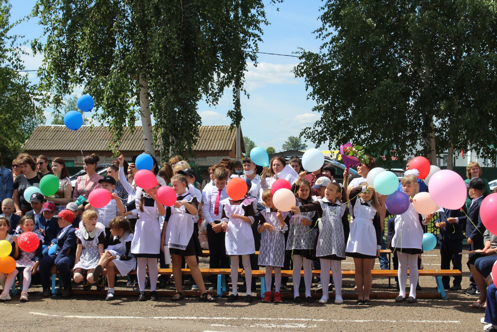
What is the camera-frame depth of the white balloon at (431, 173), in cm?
675.0
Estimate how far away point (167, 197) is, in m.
5.523
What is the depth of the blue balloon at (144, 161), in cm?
673.0
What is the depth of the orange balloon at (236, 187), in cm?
568.0
